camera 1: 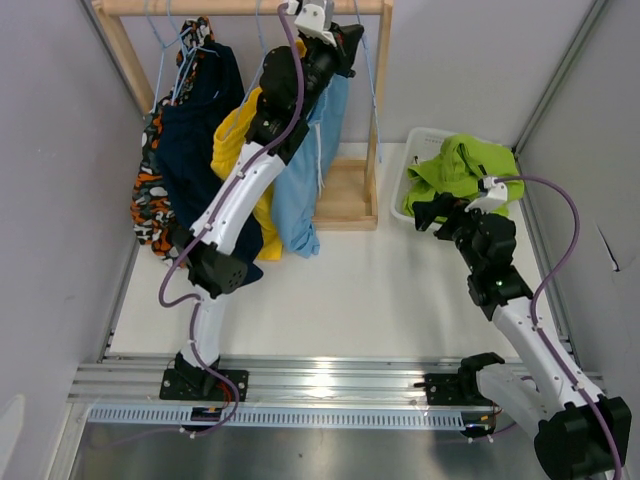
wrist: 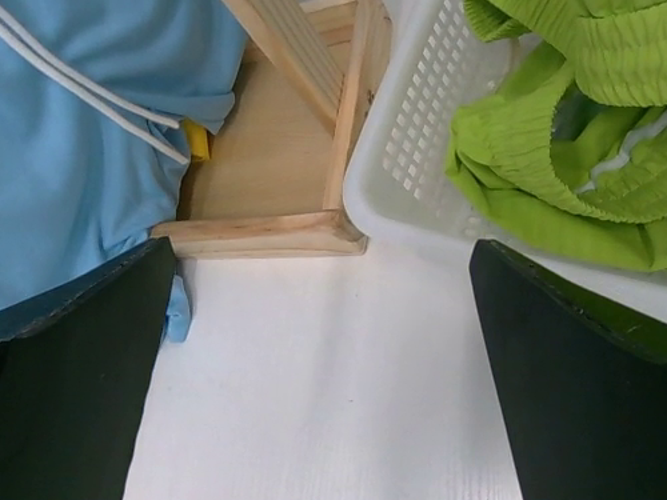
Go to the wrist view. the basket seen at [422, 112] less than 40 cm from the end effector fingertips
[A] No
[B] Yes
[B] Yes
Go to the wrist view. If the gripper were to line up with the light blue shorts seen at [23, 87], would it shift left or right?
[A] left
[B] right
[A] left
